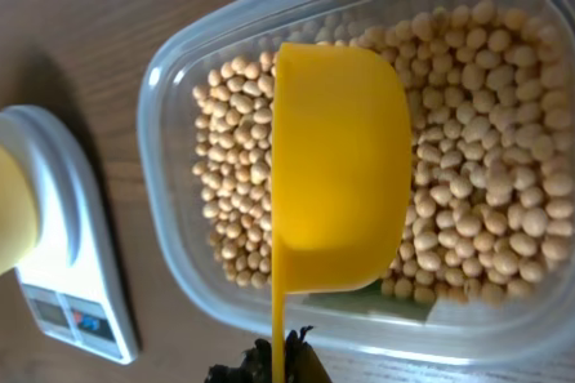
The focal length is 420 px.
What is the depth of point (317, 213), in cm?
9.8
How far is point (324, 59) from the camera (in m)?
0.102
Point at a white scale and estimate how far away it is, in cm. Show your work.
Position in the image: (67, 271)
Endpoints: (21, 106), (91, 350)
Size in pixels = √((91 - 21)² + (350 - 106)²) = 254 px
Real size ≈ 21.6 cm
Depth = focal length · real size / size in pixels = 420 · 21.6 / 254 = 35.7 cm
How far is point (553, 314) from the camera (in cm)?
10.7
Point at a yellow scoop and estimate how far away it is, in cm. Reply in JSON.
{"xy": [342, 136], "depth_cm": 9.8}
